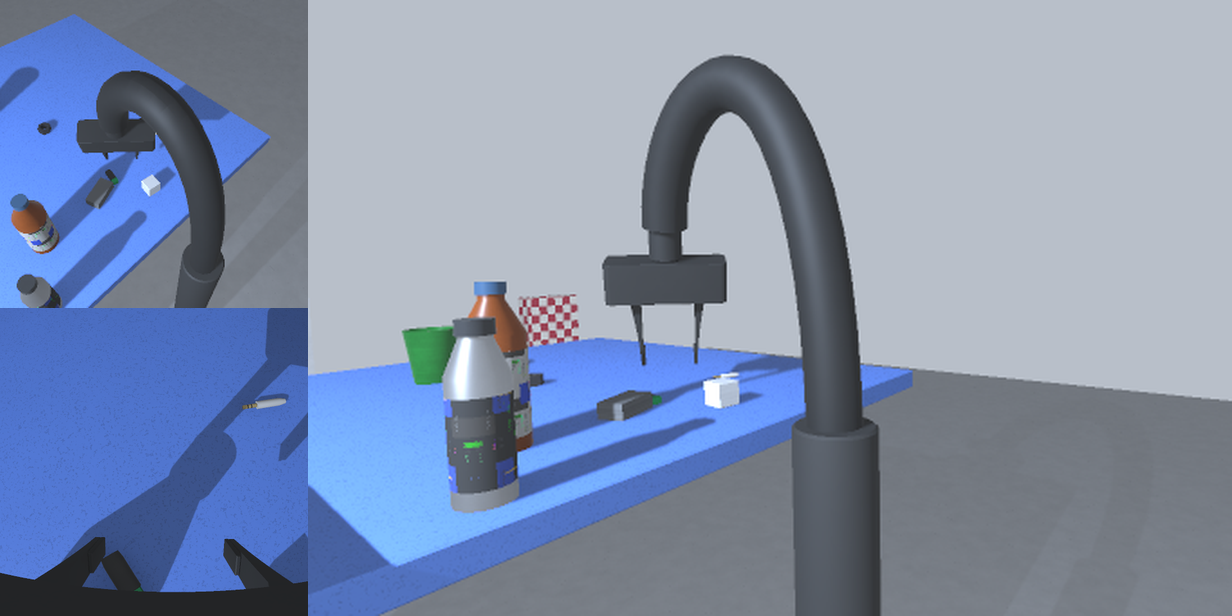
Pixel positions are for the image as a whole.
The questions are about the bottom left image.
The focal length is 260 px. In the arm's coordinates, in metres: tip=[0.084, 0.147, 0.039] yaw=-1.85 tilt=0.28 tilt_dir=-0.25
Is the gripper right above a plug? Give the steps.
Plug: at (120, 572)
Going straight down, the gripper lands at: (165, 544)
Offset right in the picture ~ -0.031 m
Offset up in the picture ~ -0.021 m
Picture right, in the arm's axes = (cos(yaw), sin(yaw)) = (cos(-1.85), sin(-1.85)) = (-0.276, -0.961)
Picture up, in the arm's axes = (-sin(yaw), cos(yaw)) = (0.961, -0.276)
Move = offset right * picture right + offset up * picture up = -0.031 * (-0.276, -0.961) + (-0.021) * (0.961, -0.276) = (-0.012, 0.036) m
Goal = tip + move = (0.084, 0.147) + (-0.012, 0.036) = (0.072, 0.183) m
Distance to move = sqrt((-0.012)**2 + 0.036**2) = 0.038 m
Lined up (within 0.02 m)? 0.038 >= 0.02, so no
